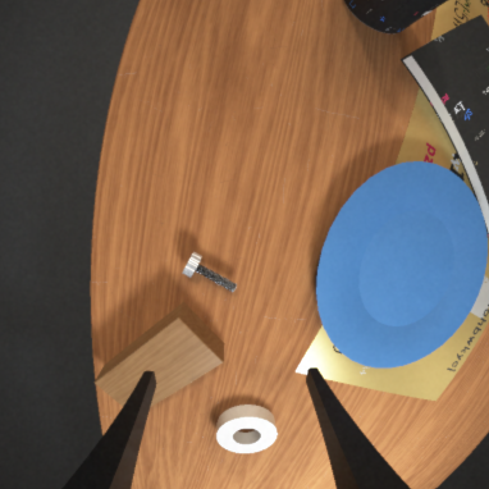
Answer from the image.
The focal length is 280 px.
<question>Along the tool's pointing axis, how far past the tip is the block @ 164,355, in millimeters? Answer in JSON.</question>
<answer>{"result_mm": 76}</answer>
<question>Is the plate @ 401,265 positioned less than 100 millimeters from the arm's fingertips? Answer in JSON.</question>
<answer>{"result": false}</answer>
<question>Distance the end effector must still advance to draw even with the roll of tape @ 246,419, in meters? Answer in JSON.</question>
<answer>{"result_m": 0.087}</answer>
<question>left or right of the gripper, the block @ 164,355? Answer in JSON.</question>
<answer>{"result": "left"}</answer>
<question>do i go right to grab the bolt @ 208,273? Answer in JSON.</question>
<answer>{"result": false}</answer>
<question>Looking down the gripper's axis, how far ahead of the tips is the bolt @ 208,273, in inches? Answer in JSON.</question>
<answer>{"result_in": 3.7}</answer>
